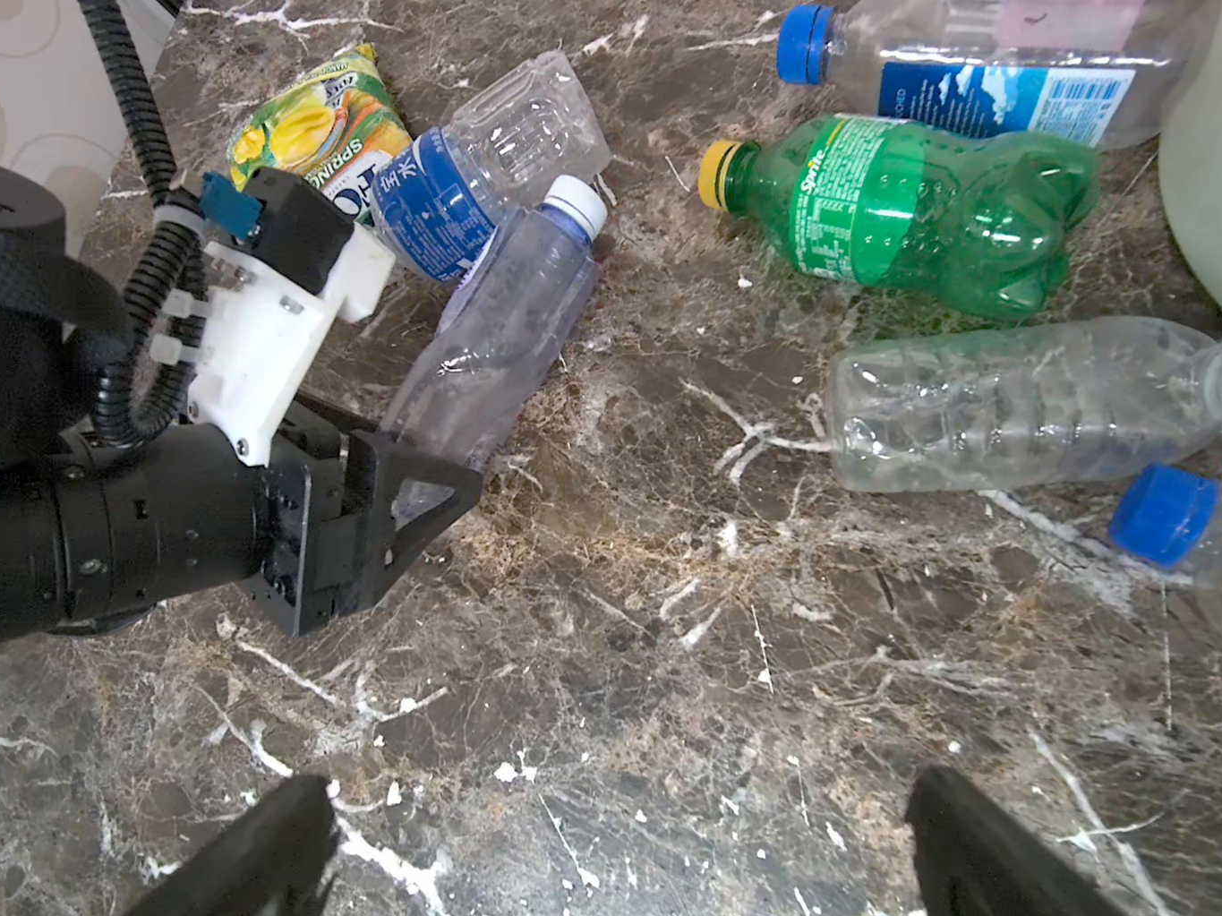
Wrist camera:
- How long does the green bottle measure from end to end, in inches?
- roughly 6.2 inches
